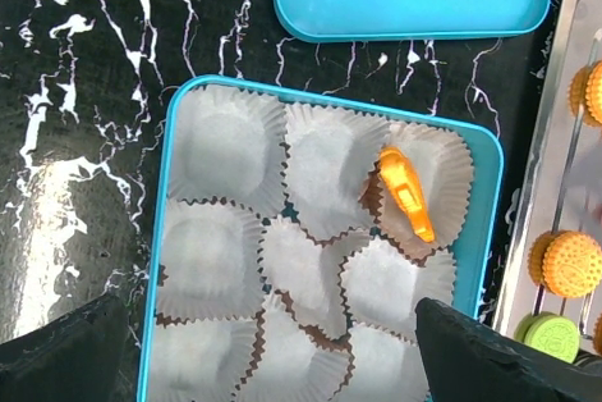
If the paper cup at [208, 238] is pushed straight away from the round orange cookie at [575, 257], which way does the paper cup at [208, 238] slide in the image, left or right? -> left
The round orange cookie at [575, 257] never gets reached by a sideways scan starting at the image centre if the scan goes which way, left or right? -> left
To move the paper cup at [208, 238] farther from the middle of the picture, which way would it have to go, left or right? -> left
